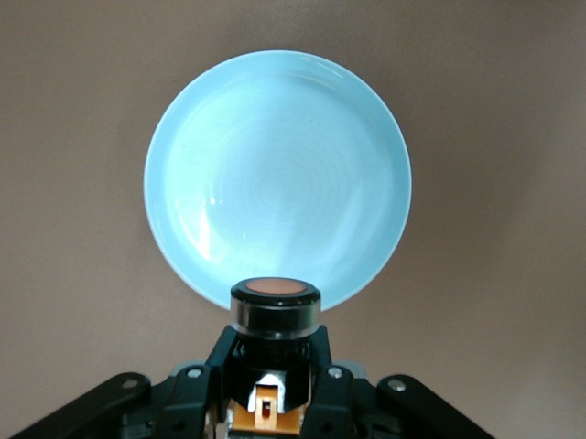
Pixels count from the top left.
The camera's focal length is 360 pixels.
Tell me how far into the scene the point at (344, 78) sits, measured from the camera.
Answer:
That's 0.241 meters.
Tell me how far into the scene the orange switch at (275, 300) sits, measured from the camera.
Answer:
That's 0.128 meters.
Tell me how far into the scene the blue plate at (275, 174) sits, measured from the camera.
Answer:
That's 0.257 meters.
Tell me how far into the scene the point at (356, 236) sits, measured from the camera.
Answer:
That's 0.272 meters.
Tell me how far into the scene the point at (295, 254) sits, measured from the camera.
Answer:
That's 0.270 meters.
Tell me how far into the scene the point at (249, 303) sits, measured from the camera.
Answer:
That's 0.129 meters.
